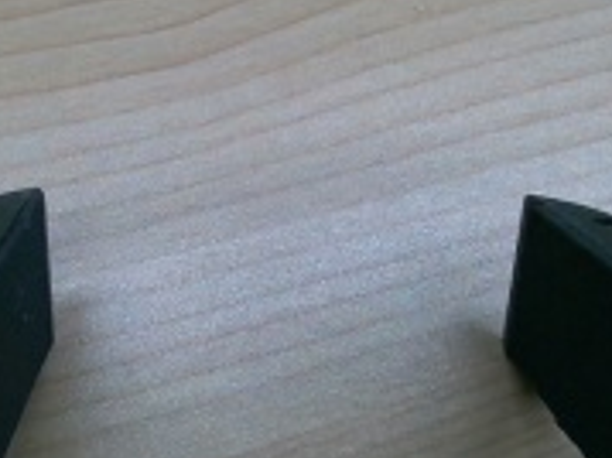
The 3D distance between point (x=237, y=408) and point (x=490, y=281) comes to 4.4 centimeters.
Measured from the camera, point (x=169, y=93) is 12.8 centimeters away.
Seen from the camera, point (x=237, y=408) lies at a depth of 10.5 centimeters.
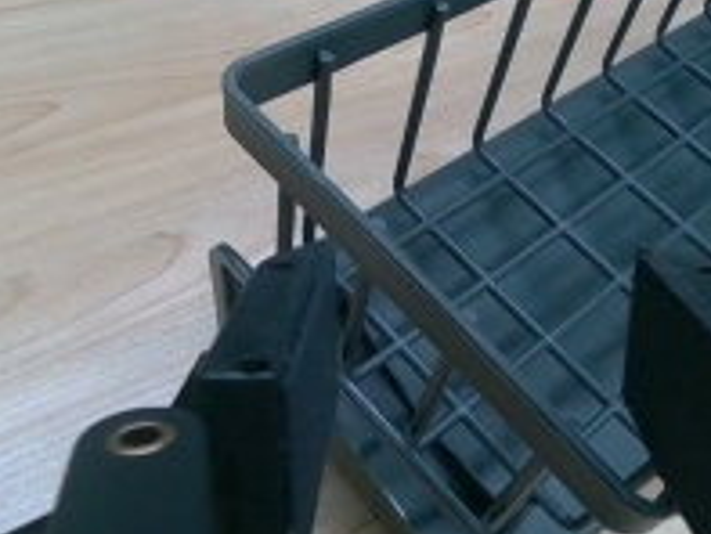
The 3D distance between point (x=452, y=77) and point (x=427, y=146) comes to 3.6 centimeters.
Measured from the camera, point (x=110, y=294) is 21.7 centimeters away.
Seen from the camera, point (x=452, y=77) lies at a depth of 28.1 centimeters.
